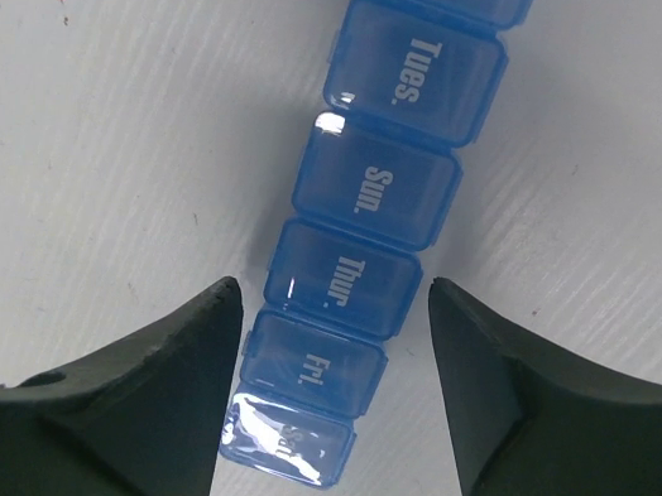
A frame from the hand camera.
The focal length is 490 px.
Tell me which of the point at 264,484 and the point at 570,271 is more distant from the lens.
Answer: point at 264,484
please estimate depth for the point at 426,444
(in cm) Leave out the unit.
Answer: 17.7
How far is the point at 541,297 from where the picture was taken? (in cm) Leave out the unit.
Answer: 15.4
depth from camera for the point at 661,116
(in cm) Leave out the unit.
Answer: 13.2
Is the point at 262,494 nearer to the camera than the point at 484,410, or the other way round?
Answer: point at 484,410
